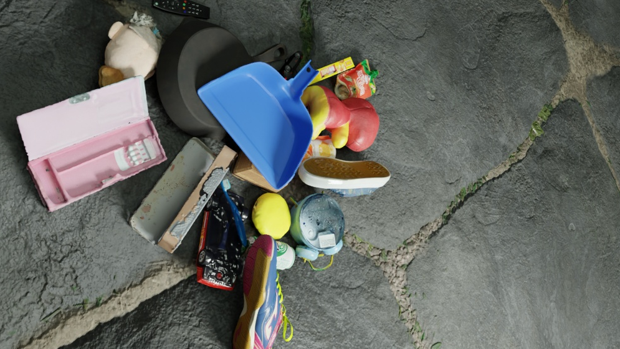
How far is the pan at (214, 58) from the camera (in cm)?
115.0
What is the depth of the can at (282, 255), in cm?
111.6
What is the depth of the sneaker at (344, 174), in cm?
123.9
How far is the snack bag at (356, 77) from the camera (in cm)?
136.9
